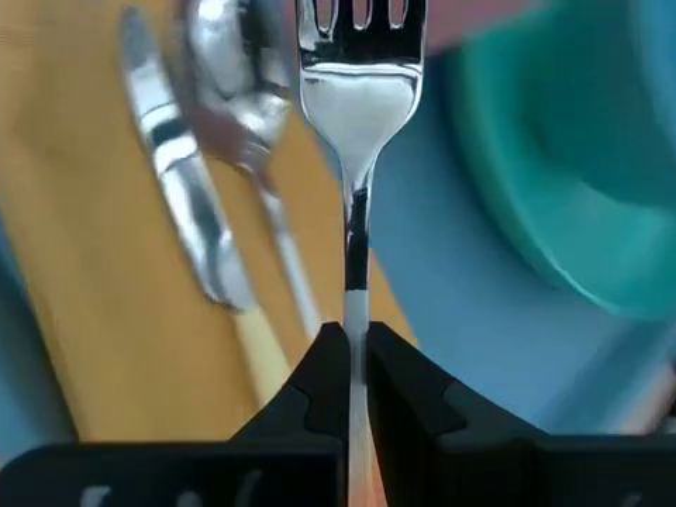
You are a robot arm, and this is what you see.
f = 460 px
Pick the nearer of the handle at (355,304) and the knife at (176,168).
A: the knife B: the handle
B
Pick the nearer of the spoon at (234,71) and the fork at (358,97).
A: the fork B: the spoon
A
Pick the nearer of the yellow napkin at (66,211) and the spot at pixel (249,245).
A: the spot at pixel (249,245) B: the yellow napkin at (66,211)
B
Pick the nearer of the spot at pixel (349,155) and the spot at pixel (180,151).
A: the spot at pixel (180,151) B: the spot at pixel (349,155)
B
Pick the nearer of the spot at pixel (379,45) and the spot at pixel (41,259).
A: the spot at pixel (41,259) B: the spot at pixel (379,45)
B
